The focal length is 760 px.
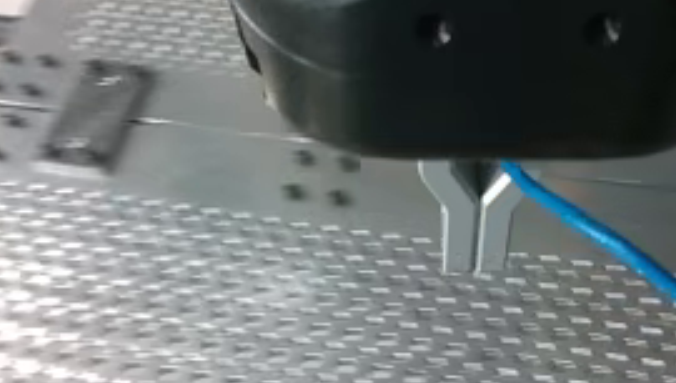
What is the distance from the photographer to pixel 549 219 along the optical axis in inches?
18.84

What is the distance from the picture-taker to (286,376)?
0.434 metres

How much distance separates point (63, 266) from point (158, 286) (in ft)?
0.210

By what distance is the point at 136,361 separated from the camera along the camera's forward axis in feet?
1.479

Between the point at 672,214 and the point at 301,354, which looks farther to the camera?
the point at 672,214

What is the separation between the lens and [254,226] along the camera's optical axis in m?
0.498

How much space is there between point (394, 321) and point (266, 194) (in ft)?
0.421

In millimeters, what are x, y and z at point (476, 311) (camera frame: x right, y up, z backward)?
(82, -72, -445)

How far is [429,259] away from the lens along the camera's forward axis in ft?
1.549

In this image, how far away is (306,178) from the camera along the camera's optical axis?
517mm

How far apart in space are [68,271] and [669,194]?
0.386 meters

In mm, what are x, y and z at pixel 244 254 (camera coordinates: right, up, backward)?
(-59, -40, -487)

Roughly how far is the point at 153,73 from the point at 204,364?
244 millimetres

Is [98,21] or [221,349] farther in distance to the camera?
[98,21]

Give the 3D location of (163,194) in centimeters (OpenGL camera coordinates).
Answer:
(-11.5, -0.2, -52.1)

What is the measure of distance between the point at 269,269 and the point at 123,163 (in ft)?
0.451

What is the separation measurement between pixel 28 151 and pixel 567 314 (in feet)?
1.247

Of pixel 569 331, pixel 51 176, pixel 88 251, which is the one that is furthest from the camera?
pixel 51 176

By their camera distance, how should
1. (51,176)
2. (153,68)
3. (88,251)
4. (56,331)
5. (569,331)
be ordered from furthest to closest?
1. (153,68)
2. (51,176)
3. (88,251)
4. (56,331)
5. (569,331)

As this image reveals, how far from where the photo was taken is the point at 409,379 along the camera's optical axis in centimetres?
42.7

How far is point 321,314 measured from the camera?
1.494 ft

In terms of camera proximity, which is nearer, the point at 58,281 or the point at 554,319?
the point at 554,319

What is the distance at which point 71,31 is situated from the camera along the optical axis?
0.626 metres
